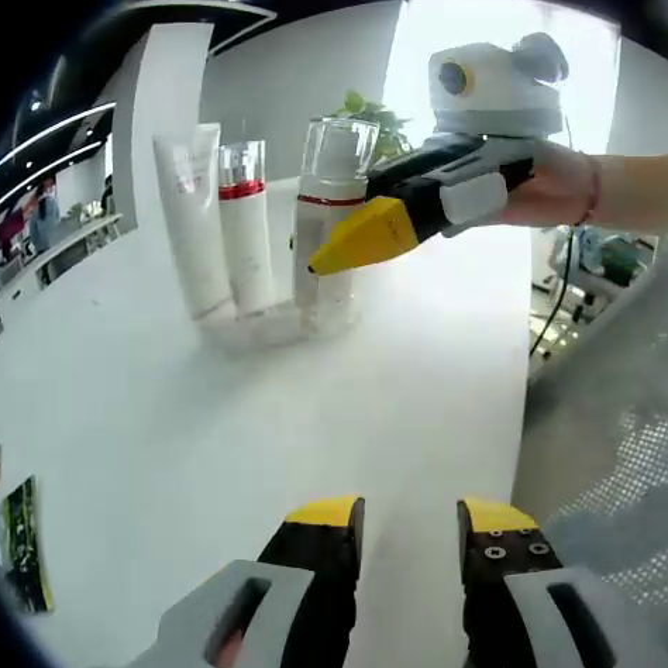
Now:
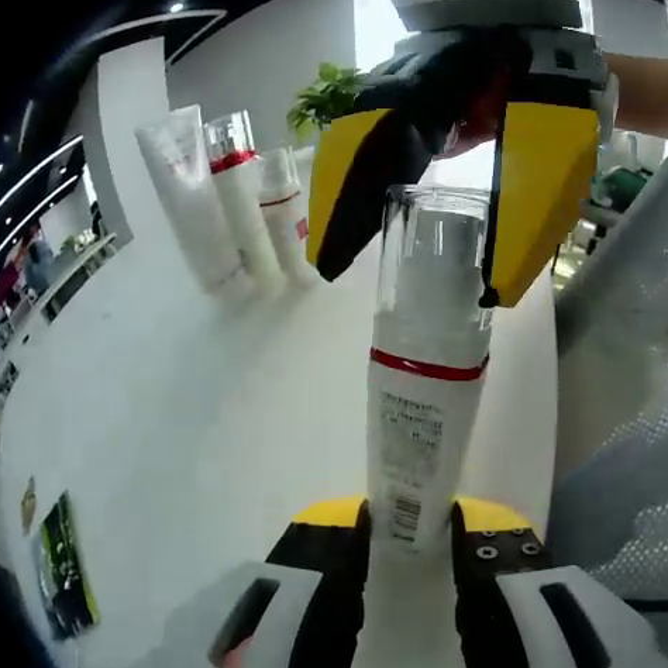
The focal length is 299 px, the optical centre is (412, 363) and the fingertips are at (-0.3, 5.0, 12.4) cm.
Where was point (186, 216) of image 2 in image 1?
[185, 239]
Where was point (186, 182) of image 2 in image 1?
[192, 204]
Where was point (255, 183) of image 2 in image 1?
[260, 217]
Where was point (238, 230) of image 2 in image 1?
[234, 262]
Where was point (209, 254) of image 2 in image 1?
[201, 280]
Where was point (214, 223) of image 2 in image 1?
[212, 251]
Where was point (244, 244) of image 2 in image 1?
[237, 277]
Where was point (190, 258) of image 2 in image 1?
[183, 280]
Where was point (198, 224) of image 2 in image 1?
[194, 249]
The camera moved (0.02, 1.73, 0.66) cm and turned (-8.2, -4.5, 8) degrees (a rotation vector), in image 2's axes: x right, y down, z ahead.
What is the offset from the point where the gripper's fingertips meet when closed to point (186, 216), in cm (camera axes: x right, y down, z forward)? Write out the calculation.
In image 1: (185, 239)
Lens distortion: too large to triangulate
Estimated depth ≈ 14.7 cm
Right of the camera ≈ -16.1 cm
Down from the camera ≈ -10.5 cm
Offset = (right, down, depth) - fingertips = (-16.1, -10.5, 14.7) - (-0.3, 5.0, 12.4) = (-15.8, -15.5, 2.3) cm
If I closed now, would that point be between the fingertips? no
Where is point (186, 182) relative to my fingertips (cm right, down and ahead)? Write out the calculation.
In image 1: (192, 204)
Lens distortion: too large to triangulate
Estimated depth ≈ 13.4 cm
Right of the camera ≈ -15.8 cm
Down from the camera ≈ -12.7 cm
Offset = (right, down, depth) - fingertips = (-15.8, -12.7, 13.4) - (-0.3, 5.0, 12.4) = (-15.5, -17.7, 1.0) cm
If I closed now, would that point be between the fingertips? no
